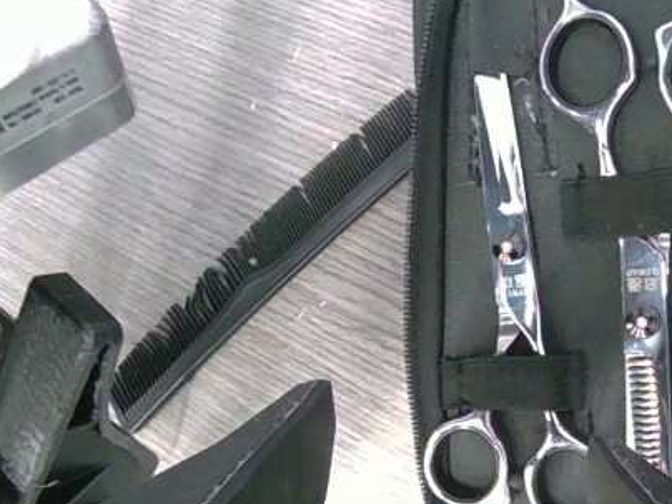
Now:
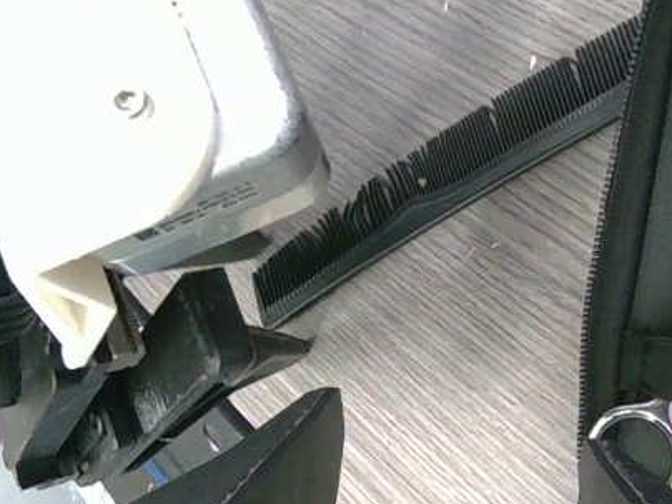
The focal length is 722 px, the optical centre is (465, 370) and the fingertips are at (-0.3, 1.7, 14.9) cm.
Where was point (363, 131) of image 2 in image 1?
[194, 219]
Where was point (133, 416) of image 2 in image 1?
[3, 479]
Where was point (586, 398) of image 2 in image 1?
[418, 421]
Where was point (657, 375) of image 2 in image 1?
[472, 390]
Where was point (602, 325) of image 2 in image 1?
[422, 357]
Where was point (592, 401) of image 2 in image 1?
[423, 423]
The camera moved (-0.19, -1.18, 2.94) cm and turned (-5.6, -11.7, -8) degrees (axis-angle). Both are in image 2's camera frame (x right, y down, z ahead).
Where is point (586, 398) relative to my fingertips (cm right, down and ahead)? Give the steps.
Match in image 1: (418, 421)
Lens distortion: small
Without the rotation = (418, 421) rotated by (5.6, 11.7, 8) degrees = (564, 354)
Shift in y = 354 - 398 = -44 px
Pixels from centre = 354 - 370 = -16 px
Depth = (focal length * move down - pixels from centre * move ahead) / shift = (722 * (-1.18) - (-16) * 2.94) / (-44) = (-851.96 - (-47.04)) / (-44) = -804.92 / (-44) = 18.3 cm
Right of the camera = (x - centre x) * depth / focal length = (586 - 465) * 18.3 / 722 = 3.1 cm
Down from the camera = (y - centre y) * depth / focal length = (398 - 370) * 18.3 / 722 = 0.7 cm
From the fingertips = (right, down, depth) - fingertips = (3.1, 0.7, 18.3) - (-0.3, 1.7, 14.9) = (3.4, -1.0, 3.4) cm
If I closed now, would that point be between the fingertips? no
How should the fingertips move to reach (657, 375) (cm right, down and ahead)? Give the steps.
Match in image 1: (472, 390)
Lens distortion: small
Without the rotation = (472, 390) rotated by (5.6, 11.7, 8) degrees = (624, 330)
Shift in y = 330 - 375 = -45 px
Pixels from centre = 330 - 370 = -40 px
Depth = (focal length * move down - pixels from centre * move ahead) / shift = (722 * (-1.18) - (-40) * 2.94) / (-45) = (-851.96 - (-117.6)) / (-45) = -734.36 / (-45) = 16.3 cm
Right of the camera = (x - centre x) * depth / focal length = (657 - 465) * 16.3 / 722 = 4.3 cm
Down from the camera = (y - centre y) * depth / focal length = (375 - 370) * 16.3 / 722 = 0.1 cm
From the fingertips = (right, down, depth) - fingertips = (4.3, 0.1, 16.3) - (-0.3, 1.7, 14.9) = (4.6, -1.6, 1.4) cm
If I closed now, would that point be between the fingertips? no
